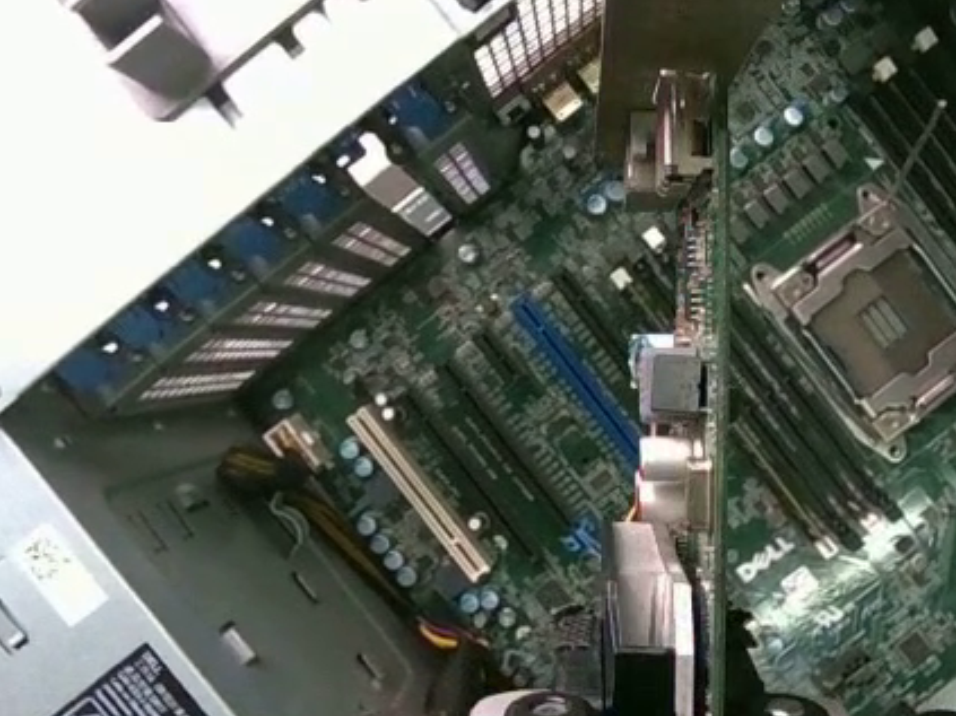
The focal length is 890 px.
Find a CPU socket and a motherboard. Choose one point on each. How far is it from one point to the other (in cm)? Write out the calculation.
CPU socket: at (889, 328), depth ~ 37.4 cm
Motherboard: at (950, 448), depth ~ 37.8 cm
Difference across the image ~ 5.8 cm
Depth difference = 37.8 - 37.4 = 0.4 cm
Straight-line distance = sqrt(difference across the image**2 + depth difference**2) = sqrt(5.8**2 + 0.4**2) = 5.8 cm
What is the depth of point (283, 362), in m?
0.376
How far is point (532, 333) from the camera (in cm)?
36.9
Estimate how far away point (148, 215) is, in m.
0.226
